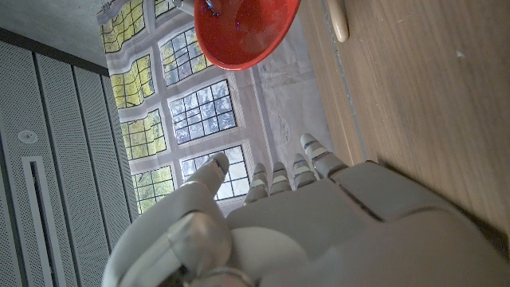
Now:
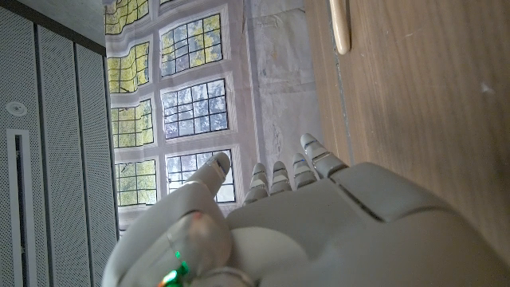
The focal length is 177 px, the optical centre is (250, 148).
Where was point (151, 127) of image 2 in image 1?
[162, 136]
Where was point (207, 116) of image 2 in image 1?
[215, 117]
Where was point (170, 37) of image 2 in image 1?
[170, 46]
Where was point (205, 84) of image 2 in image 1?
[209, 86]
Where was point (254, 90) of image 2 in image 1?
[257, 86]
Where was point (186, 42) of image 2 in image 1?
[185, 50]
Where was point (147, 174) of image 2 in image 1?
[163, 180]
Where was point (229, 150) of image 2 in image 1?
[239, 146]
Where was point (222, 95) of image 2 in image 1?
[227, 95]
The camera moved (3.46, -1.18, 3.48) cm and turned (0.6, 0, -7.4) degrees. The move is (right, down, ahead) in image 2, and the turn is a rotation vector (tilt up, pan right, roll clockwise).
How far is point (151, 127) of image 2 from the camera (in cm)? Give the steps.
Same point in image 1: (162, 136)
Lens distortion: small
With the camera's turn undone = (162, 136) rotated by (-0.6, 0, 7.4) degrees = (164, 127)
Parallax in x = 164 - 151 = 13 px
Pixels from centre = 164 - 250 = -86 px
Depth = (focal length · move right - pixels from centre · move ahead) / parallax = (177 · 3.46 - (-86) · 3.48) / 13 = (612.42 - (-299.28)) / 13 = 911.7 / 13 = 70.1 cm
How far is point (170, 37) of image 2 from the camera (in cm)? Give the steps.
Same point in image 1: (170, 46)
Lens distortion: small, but non-square pixels can throw off triangulation
Depth by eye ≈ 69.0 cm
